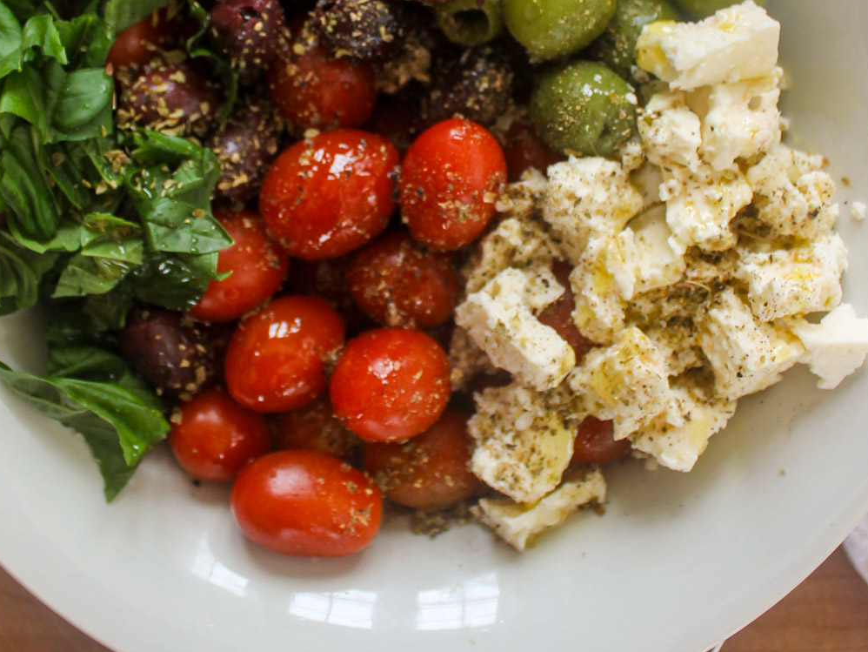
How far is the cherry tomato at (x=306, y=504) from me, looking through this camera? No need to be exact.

27 centimeters.

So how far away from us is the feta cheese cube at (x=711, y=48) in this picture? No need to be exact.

27 centimeters.

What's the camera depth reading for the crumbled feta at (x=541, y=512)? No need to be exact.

28 centimeters.

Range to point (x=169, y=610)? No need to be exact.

27 centimeters.

